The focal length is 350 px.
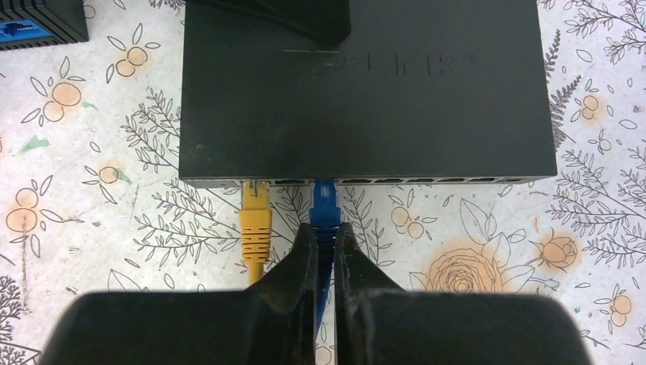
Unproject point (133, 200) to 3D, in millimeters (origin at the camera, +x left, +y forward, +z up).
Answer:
(89, 162, -9)

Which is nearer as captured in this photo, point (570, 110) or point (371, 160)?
point (371, 160)

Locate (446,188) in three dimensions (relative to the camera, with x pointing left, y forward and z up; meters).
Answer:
(-0.063, 0.175, -0.003)

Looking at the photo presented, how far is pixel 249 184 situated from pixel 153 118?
64 millimetres

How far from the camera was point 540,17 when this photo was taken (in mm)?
187

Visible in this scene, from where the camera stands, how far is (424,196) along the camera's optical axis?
0.568 ft

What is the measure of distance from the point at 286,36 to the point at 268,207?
71mm

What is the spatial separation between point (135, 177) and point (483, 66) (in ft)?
0.549

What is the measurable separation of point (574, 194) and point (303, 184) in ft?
0.476

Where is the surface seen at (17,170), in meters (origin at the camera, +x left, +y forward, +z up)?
(0.140, 0.158, 0.005)

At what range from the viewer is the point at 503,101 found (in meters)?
0.151

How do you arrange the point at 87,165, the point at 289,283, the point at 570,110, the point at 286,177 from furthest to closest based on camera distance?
1. the point at 570,110
2. the point at 87,165
3. the point at 286,177
4. the point at 289,283

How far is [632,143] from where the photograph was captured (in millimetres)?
186

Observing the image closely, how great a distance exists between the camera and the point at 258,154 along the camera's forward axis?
0.450 ft

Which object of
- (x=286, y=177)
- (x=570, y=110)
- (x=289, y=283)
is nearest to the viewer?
(x=289, y=283)

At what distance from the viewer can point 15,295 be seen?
0.154 meters

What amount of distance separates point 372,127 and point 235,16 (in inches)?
2.87

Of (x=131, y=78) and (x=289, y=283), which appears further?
(x=131, y=78)

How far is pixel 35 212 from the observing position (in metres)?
0.158

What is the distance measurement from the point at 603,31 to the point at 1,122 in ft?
1.025

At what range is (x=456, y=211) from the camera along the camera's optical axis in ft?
0.571

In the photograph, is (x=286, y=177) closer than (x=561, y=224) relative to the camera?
Yes

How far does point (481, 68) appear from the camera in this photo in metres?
0.152
